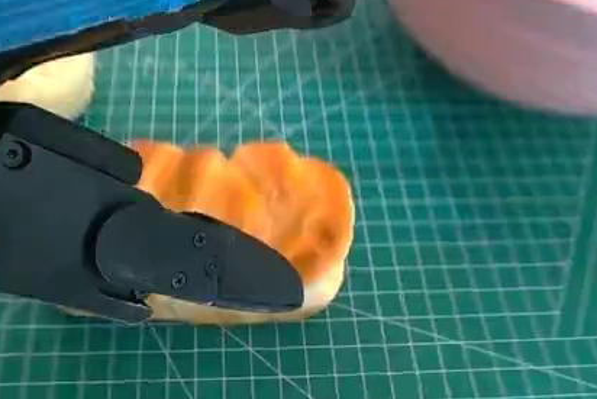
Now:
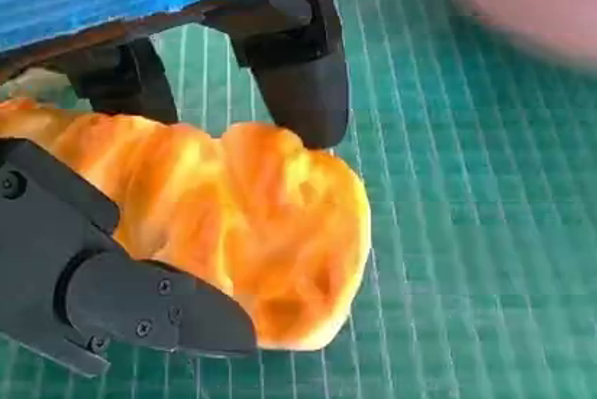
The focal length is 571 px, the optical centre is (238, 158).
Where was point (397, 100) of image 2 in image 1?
[371, 143]
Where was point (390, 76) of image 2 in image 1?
[364, 120]
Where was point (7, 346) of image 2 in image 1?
[19, 378]
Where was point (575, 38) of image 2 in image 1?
[526, 93]
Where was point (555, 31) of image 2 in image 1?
[508, 86]
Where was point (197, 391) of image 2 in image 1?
out of view
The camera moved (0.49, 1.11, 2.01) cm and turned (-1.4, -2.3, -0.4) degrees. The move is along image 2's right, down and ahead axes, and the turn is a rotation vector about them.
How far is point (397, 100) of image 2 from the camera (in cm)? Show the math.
Match in image 1: (371, 143)
Lens distortion: small
Corrected for the turn = (371, 143) rotated by (1.4, 2.3, 0.4) degrees = (396, 130)
Parallax in y = 130 - 100 = 30 px
Pixels from centre = 130 - 158 = -28 px
Depth = (focal length · move down - pixels from centre · move ahead) / parallax = (571 · 1.11 - (-28) · 2.01) / 30 = (633.81 - (-56.28)) / 30 = 690.09 / 30 = 23.0 cm
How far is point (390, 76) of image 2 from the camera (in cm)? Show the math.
Match in image 1: (364, 120)
Lens distortion: small
Corrected for the turn = (364, 120) rotated by (1.4, 2.3, 0.4) degrees = (389, 106)
Parallax in y = 106 - 76 = 30 px
Pixels from centre = 106 - 158 = -52 px
Depth = (focal length · move down - pixels from centre · move ahead) / parallax = (571 · 1.11 - (-52) · 2.01) / 30 = (633.81 - (-104.52)) / 30 = 738.33 / 30 = 24.6 cm
